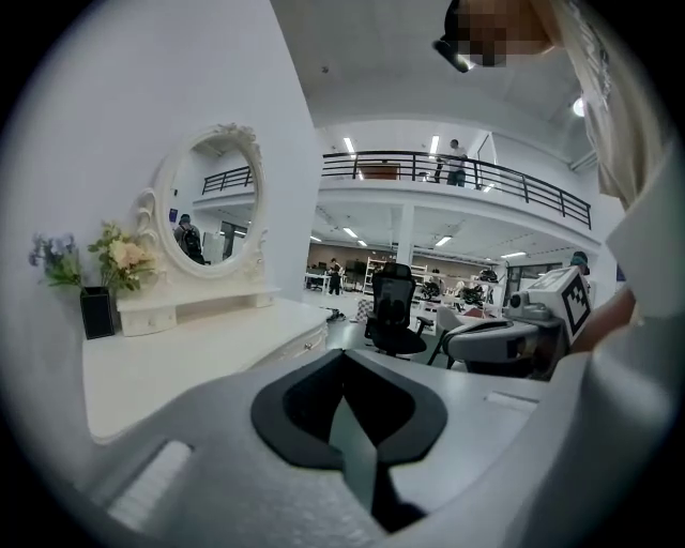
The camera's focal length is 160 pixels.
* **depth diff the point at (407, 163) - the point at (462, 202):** 53 centimeters
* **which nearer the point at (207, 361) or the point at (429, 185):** The point at (207, 361)
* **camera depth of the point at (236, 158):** 61 centimeters
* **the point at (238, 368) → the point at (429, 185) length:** 351 centimeters
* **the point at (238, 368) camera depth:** 31 centimeters
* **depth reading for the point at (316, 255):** 613 centimeters
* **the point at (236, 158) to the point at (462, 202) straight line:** 343 centimeters
